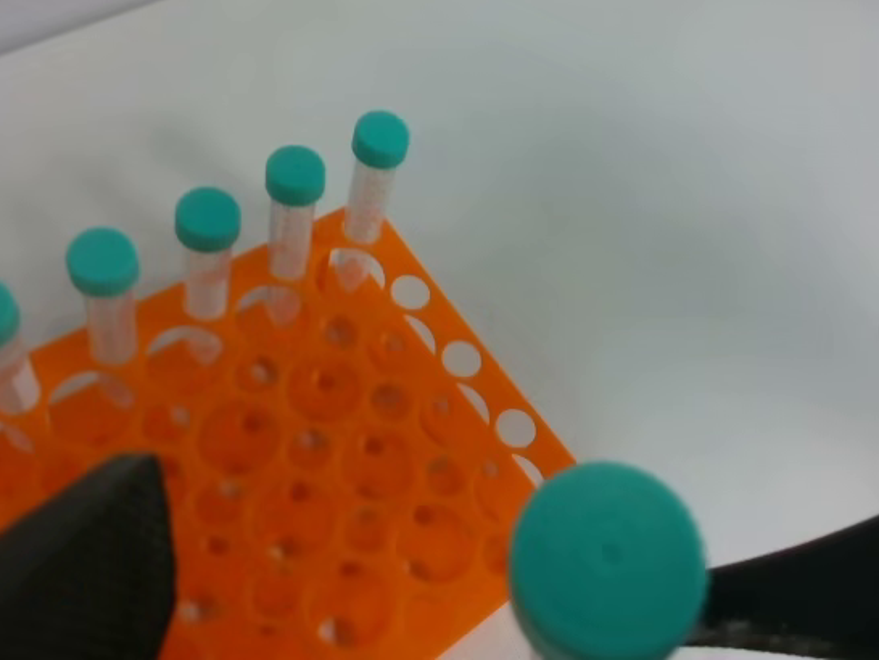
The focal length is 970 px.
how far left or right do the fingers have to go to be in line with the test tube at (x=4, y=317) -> Left: 133 millimetres
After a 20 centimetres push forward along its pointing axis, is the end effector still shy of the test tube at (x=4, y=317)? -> No
